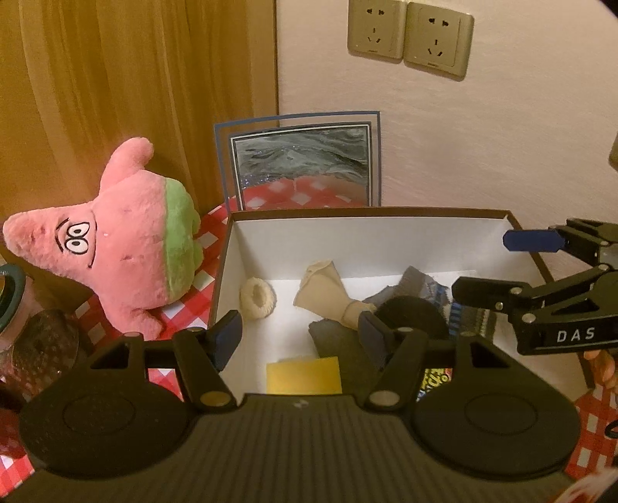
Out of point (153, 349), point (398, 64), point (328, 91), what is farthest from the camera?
point (328, 91)

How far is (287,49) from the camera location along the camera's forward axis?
0.40m

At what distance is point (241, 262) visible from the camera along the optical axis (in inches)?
12.71

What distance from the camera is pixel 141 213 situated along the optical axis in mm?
259

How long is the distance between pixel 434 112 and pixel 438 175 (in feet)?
0.30

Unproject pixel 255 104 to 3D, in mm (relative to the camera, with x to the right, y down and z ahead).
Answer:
(-74, -237, 434)

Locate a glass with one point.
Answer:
(43, 348)

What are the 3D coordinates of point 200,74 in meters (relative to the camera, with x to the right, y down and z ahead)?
(-0.137, -0.236, 0.328)

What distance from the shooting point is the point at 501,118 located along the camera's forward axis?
0.846ft

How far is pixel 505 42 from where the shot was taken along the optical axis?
0.643 ft

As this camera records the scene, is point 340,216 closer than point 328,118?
Yes

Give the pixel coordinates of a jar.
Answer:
(9, 290)

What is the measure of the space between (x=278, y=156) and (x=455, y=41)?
26.6 centimetres

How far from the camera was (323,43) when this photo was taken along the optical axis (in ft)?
1.15

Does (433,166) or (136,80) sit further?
(433,166)

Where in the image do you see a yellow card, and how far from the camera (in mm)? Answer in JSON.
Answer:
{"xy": [303, 376], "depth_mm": 245}

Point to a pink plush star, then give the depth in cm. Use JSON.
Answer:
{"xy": [126, 248], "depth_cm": 24.7}

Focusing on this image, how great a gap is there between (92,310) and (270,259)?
271 mm

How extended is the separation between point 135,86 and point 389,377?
37.4 centimetres

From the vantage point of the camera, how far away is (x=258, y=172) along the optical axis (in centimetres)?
34.8

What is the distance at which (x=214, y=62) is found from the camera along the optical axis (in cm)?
33.3

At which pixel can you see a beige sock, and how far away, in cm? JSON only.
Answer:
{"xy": [329, 295], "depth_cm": 32.1}

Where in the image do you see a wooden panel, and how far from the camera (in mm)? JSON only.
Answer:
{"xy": [135, 77], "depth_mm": 259}
